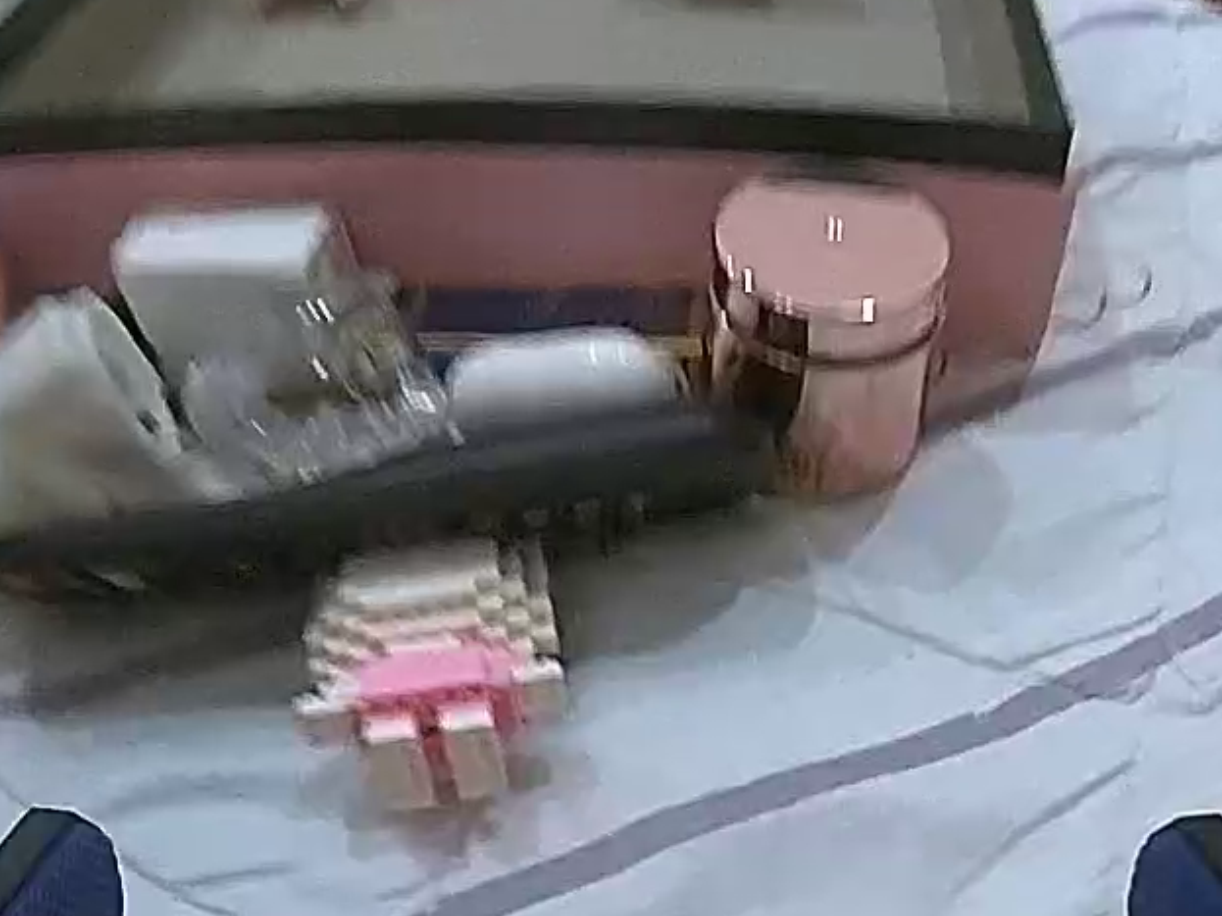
Prompt: To grasp the shiny rose-gold round tin, what opening width is needed?
[A] 4.2 cm
[B] 2.0 cm
[C] 1.4 cm
[D] 2.9 cm
Response: A

Prompt: How far does the camera sit from the long black remote control?
[A] 20.5 cm
[B] 9.7 cm
Response: A

Prompt: From the image, estimate how long the shiny rose-gold round tin really is.
[A] 4.2 cm
[B] 3.0 cm
[C] 5.9 cm
Response: C

Prompt: please estimate depth for the shiny rose-gold round tin
[A] 35.7 cm
[B] 20.9 cm
Response: B

